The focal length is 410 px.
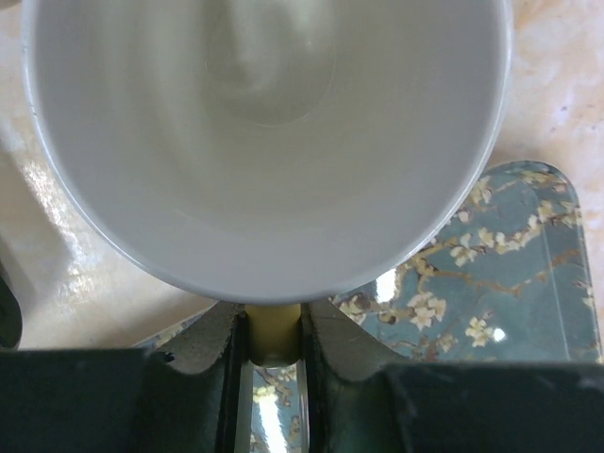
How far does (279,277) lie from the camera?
8.7 centimetres

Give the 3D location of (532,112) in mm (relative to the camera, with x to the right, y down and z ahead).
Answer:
(122, -60, 224)

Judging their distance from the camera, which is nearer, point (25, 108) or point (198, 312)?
point (25, 108)

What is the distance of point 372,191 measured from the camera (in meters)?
0.100

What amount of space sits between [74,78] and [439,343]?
0.809 ft

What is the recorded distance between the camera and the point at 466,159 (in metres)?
0.089

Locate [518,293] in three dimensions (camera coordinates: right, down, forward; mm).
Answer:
(134, 41, 261)

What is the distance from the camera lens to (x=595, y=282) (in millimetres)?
280

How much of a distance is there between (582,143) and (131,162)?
0.818 feet

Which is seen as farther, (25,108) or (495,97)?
(25,108)

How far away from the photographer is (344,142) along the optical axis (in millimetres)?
114

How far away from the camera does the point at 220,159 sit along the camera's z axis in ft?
0.355

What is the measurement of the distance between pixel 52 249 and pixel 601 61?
0.297m

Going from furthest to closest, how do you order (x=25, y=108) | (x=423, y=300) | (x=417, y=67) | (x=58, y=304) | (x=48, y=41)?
1. (x=423, y=300)
2. (x=58, y=304)
3. (x=25, y=108)
4. (x=417, y=67)
5. (x=48, y=41)

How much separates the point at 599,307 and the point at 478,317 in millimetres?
98

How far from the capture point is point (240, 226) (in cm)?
9.2

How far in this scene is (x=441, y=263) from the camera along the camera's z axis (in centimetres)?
24.0
